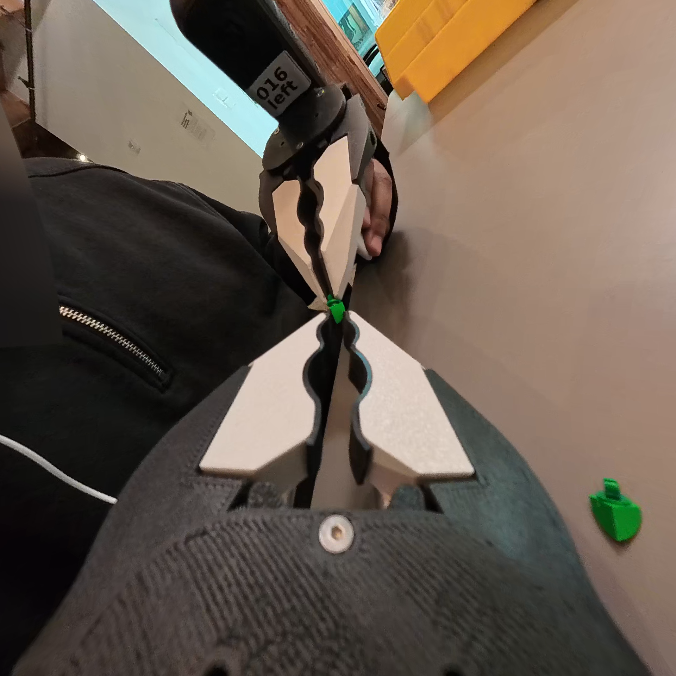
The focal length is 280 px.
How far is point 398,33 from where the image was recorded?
12.77 inches

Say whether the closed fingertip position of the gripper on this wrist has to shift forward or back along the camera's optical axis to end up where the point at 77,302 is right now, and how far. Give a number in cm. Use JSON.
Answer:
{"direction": "forward", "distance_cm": 3.7}

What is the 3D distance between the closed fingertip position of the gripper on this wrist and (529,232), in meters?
0.120

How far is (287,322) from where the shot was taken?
285 mm

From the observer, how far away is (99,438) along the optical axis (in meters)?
0.166

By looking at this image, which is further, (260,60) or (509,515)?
(260,60)

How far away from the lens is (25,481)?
14.2 centimetres

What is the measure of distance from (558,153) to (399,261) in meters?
0.120

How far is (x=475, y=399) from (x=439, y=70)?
1.381 feet

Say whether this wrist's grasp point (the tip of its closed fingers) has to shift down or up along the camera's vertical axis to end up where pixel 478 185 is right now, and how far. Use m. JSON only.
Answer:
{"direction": "up", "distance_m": 0.103}

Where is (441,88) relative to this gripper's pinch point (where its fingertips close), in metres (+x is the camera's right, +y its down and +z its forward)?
(0.134, -0.308, 0.213)

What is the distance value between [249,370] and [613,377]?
132 millimetres

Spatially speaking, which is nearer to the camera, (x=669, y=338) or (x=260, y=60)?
(x=669, y=338)

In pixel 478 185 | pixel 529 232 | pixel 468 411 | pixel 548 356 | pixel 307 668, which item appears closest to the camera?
pixel 307 668

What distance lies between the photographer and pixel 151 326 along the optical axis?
21.2cm

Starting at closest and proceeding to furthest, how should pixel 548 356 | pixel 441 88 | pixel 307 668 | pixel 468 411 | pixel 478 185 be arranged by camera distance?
pixel 307 668
pixel 468 411
pixel 548 356
pixel 478 185
pixel 441 88

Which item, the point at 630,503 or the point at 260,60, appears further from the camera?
the point at 260,60

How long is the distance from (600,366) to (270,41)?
0.780 ft

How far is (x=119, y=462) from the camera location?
16.7 cm

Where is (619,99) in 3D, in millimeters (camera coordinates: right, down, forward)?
(161, -136, 162)

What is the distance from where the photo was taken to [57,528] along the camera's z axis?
0.145 metres

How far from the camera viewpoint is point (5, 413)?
0.495 feet

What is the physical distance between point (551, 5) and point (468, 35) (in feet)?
0.259

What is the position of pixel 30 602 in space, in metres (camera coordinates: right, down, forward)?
(-0.149, 0.128, 0.137)

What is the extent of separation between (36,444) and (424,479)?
0.202 meters

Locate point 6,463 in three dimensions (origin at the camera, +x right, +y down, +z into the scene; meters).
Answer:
(-0.164, 0.062, 0.141)

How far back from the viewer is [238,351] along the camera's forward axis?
24.5 centimetres
